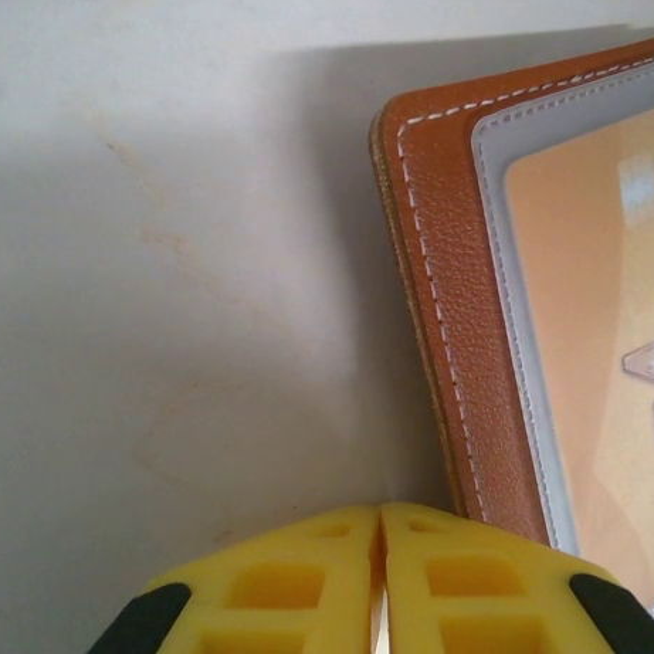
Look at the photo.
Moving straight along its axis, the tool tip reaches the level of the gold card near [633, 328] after 0.6 cm.
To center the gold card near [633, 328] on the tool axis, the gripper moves 3.8 cm right and 3.3 cm up.
